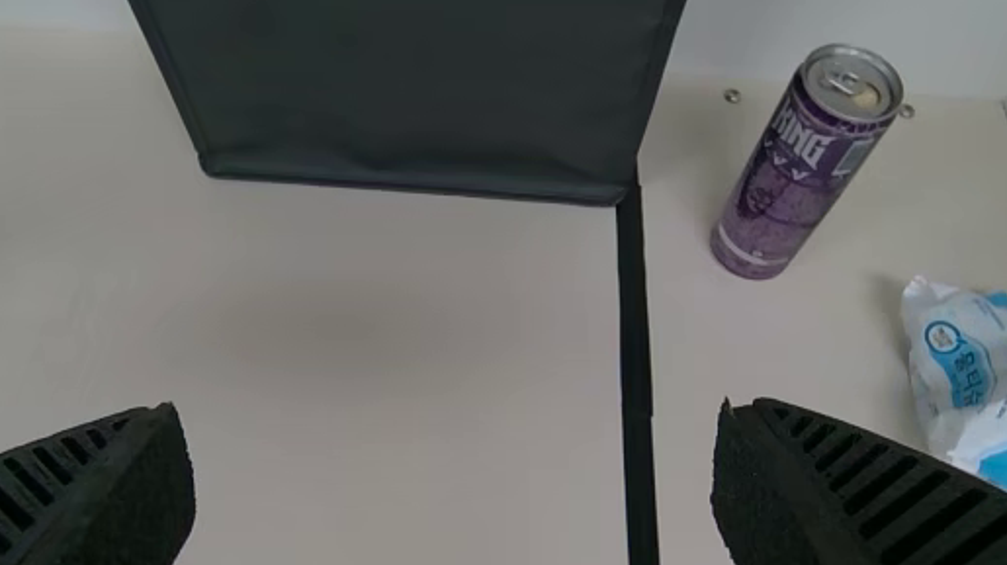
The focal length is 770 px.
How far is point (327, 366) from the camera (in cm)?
47.5
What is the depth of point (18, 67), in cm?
55.7
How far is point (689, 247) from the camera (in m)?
0.533
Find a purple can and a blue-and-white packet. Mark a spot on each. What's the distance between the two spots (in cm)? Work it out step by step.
Purple can: at (798, 171), depth ≈ 42.4 cm
Blue-and-white packet: at (986, 386), depth ≈ 44.5 cm
Offset across the image ≈ 16.8 cm
Depth offset = 44.5 - 42.4 = 2.1 cm
Total distance = sqrt(offset across the image^2 + depth offset^2) = sqrt(16.8^2 + 2.1^2) = 16.9 cm
